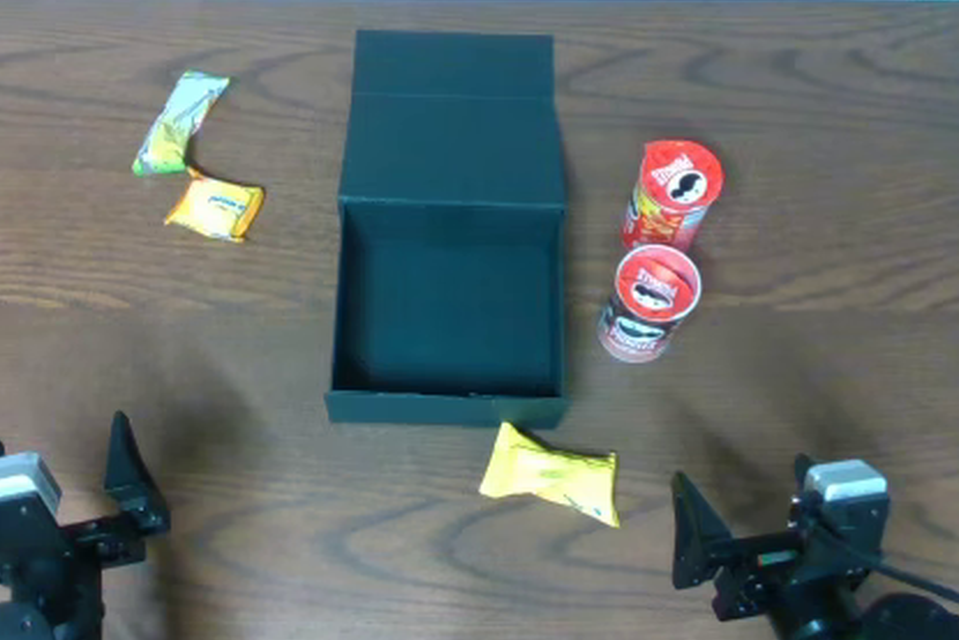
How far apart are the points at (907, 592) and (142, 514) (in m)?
0.479
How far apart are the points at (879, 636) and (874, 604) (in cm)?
2.0
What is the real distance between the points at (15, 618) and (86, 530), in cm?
9.6
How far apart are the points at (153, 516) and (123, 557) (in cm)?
3.6
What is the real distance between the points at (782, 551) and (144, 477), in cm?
43.5
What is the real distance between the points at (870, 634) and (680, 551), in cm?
16.7
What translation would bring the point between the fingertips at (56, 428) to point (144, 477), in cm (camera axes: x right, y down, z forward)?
6.5, 3.4, -0.9
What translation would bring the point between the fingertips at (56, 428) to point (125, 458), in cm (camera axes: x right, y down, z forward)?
6.2, 1.8, -4.5
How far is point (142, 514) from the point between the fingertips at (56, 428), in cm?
9.9
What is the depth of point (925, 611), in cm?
59.5
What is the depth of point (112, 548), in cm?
70.1
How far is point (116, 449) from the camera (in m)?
0.714
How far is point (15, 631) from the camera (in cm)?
58.7
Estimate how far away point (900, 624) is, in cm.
59.0
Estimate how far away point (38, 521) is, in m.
0.685
